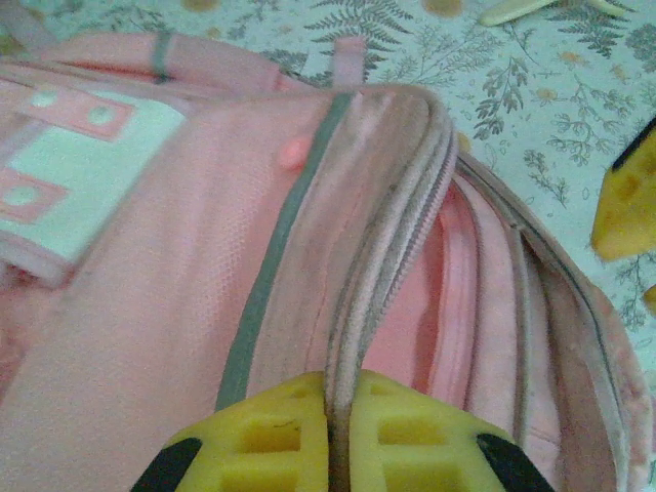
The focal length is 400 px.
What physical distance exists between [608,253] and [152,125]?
0.23m

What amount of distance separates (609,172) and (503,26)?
10.61 inches

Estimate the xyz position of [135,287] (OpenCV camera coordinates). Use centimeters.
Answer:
(-8.8, 1.8, 17.8)

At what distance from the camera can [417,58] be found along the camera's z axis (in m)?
0.36

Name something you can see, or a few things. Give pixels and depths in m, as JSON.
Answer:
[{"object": "backpack", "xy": [154, 308], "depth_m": 0.174}]

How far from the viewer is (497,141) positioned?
0.32 metres

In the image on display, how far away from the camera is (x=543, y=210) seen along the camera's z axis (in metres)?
0.29

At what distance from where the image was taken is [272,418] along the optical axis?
0.234ft

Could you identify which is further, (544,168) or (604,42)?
(604,42)

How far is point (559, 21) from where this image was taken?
383mm

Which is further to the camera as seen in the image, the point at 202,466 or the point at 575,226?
the point at 575,226

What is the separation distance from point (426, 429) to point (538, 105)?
345 millimetres

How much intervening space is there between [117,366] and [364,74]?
0.30 metres

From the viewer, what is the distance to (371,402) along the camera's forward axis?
0.07m

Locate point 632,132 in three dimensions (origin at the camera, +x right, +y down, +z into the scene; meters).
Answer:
(0.248, -0.094, 0.325)

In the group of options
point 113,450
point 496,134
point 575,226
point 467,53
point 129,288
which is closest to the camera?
point 113,450

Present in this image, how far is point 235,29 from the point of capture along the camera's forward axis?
370 mm

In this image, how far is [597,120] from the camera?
1.082ft
